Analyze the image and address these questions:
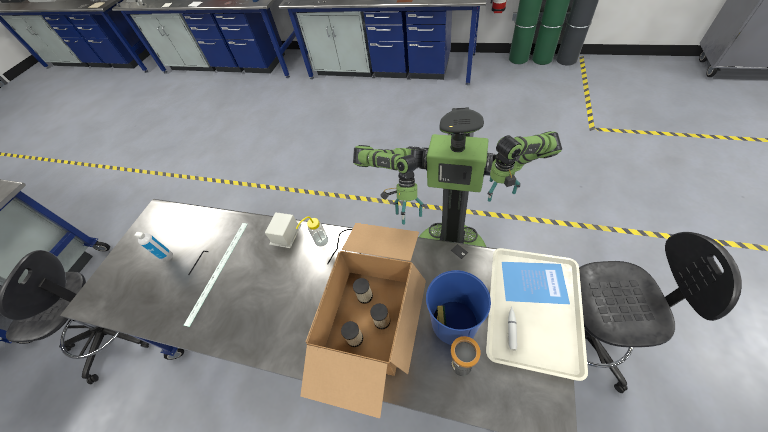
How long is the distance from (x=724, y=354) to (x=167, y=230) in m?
3.45

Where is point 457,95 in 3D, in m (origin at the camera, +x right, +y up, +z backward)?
(0.840, 1.378, -3.897)

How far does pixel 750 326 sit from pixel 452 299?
2.13 metres

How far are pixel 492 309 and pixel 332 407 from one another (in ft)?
4.31

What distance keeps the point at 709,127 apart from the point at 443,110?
2473mm

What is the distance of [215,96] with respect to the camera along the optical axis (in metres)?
4.47

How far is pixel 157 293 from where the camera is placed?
1.77m

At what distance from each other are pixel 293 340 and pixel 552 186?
98.93 inches

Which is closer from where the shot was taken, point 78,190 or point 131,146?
point 78,190

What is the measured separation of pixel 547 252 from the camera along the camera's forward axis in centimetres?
262.1

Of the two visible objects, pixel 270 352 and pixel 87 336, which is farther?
pixel 87 336

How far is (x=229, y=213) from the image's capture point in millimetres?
2039

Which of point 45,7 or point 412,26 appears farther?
point 45,7

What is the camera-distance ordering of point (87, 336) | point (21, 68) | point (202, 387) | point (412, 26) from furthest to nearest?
point (21, 68)
point (412, 26)
point (87, 336)
point (202, 387)

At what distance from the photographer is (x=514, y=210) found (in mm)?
2883

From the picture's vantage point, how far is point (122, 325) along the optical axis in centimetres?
168.4

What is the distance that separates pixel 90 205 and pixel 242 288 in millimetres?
2963

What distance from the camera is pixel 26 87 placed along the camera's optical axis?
206.32 inches

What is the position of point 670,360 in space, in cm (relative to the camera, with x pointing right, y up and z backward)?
(176.6, -89.1, -210.1)

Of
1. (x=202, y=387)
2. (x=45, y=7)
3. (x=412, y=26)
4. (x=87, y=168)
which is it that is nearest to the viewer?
(x=202, y=387)

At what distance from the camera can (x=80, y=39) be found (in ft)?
16.09

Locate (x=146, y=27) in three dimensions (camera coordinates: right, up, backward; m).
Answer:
(-3.110, 2.468, -4.463)

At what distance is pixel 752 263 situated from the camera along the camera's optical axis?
7.850 feet
